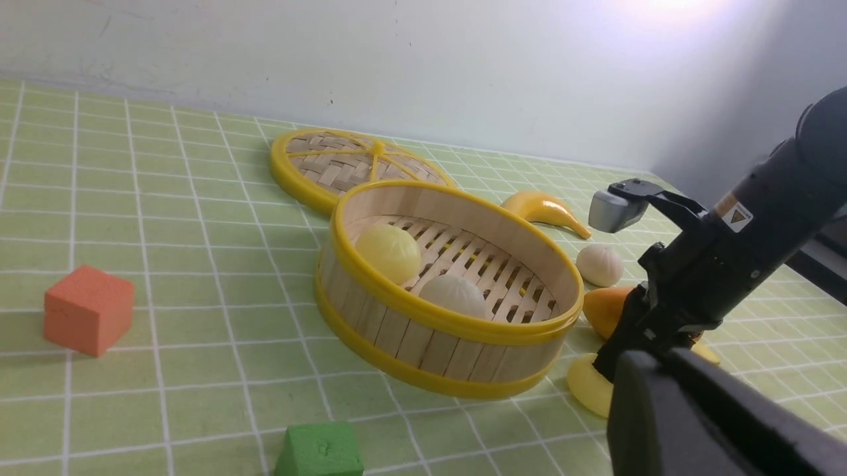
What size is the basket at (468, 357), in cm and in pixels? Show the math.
Real size ~ 19.4 cm
Opposite edges: (327, 241), (562, 341)
Size in the image = sqrt((562 - 327)**2 + (341 - 241)**2) = 255 px
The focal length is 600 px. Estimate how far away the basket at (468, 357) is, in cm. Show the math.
Depth = focal length * real size / size in the image = 600 * 19.4 / 255 = 45.6 cm
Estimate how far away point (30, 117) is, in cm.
57.5
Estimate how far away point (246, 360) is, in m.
0.399
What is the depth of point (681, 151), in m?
1.180
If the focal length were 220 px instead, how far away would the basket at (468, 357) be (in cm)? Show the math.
Depth = focal length * real size / size in the image = 220 * 19.4 / 255 = 16.7 cm
